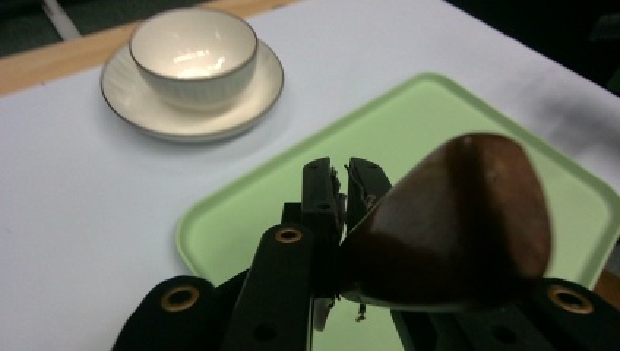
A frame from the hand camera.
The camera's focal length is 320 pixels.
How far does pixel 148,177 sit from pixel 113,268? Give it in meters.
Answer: 0.083
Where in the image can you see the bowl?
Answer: 193,54
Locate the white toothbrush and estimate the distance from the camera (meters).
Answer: white toothbrush not found
